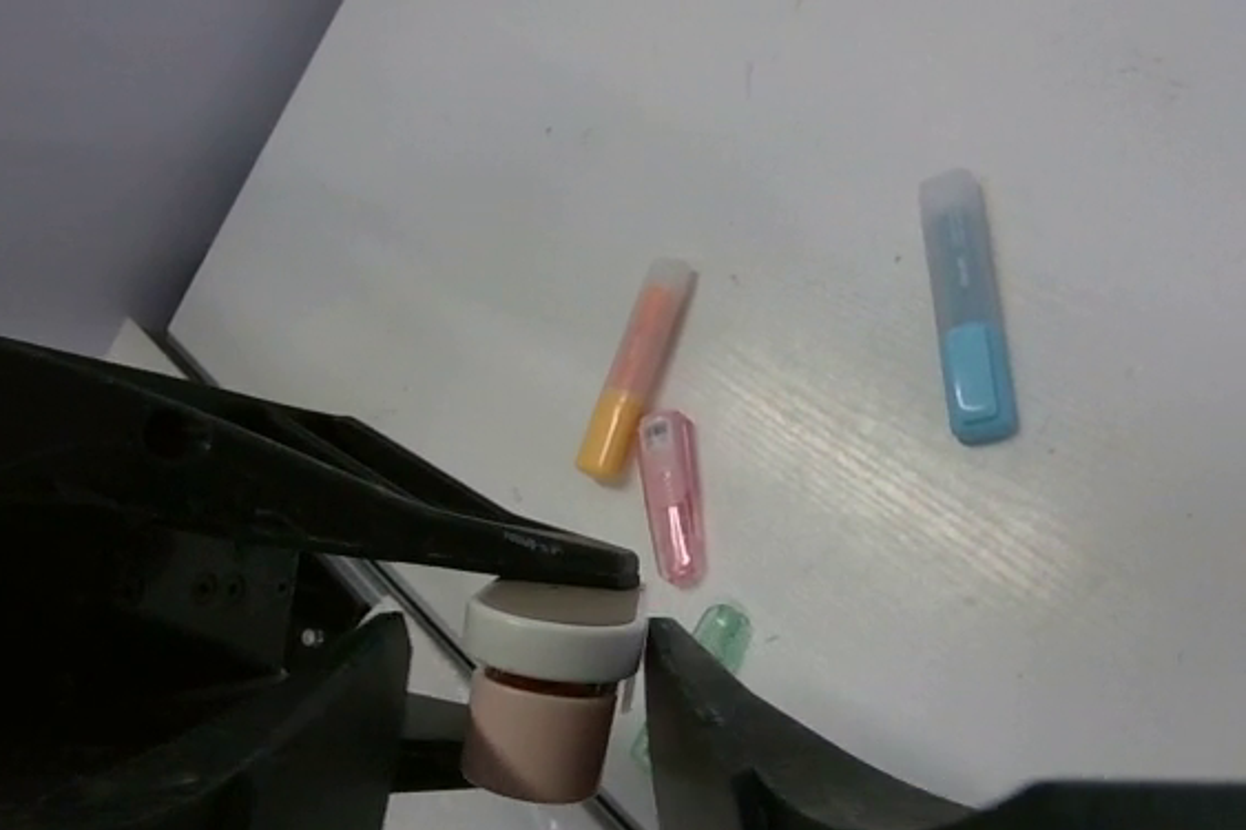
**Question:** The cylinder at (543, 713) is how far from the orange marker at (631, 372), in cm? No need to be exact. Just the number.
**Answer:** 33

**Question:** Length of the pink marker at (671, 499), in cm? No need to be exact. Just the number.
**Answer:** 8

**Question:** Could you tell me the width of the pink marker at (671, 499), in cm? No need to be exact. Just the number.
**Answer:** 3

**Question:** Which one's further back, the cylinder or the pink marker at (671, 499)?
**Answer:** pink marker

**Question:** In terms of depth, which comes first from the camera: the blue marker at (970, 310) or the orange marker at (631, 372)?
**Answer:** blue marker

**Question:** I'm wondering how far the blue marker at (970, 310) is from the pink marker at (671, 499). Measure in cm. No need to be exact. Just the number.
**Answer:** 15

